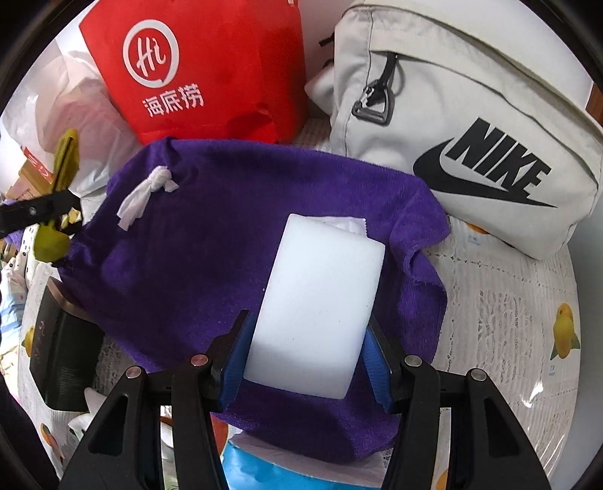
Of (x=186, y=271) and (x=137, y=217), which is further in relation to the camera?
(x=137, y=217)

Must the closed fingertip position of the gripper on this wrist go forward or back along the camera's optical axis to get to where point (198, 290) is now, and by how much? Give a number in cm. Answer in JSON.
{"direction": "forward", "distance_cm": 4.2}

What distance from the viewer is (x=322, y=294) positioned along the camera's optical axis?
10.2cm

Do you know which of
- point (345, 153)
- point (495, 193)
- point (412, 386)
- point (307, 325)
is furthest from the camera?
point (345, 153)

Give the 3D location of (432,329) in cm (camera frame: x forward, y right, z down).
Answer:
(12.2, 7.7, 4.4)

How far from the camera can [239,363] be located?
0.084 m

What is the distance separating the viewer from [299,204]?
0.657 feet

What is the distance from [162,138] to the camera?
224 millimetres

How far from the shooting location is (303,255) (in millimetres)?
107

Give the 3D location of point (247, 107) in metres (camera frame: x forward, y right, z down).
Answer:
(0.176, -0.054, -0.136)

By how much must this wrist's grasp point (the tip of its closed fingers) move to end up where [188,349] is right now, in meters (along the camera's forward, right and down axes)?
(0.021, -0.091, 0.035)

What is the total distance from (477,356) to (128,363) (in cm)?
29.7

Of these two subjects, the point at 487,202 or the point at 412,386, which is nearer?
the point at 412,386

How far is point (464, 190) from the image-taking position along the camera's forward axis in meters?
0.151

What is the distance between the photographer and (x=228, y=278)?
175 mm

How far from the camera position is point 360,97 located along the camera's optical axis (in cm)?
15.3

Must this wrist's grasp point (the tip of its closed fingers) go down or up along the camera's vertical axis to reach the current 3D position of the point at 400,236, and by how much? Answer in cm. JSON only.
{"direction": "up", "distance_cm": 5.0}

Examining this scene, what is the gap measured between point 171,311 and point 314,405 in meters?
0.133

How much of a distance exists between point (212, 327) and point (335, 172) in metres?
0.159

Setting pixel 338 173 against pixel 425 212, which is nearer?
pixel 425 212

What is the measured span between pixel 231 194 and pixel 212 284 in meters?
0.093

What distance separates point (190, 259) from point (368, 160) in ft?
0.576

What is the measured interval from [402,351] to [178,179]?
0.885 ft

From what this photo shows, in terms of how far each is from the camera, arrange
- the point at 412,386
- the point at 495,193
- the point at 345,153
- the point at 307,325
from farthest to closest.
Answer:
the point at 345,153
the point at 495,193
the point at 307,325
the point at 412,386

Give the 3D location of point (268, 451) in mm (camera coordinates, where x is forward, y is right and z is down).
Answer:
(82, -18, 95)

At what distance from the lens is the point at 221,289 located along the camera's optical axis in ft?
0.562

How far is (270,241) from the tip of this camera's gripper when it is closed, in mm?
81
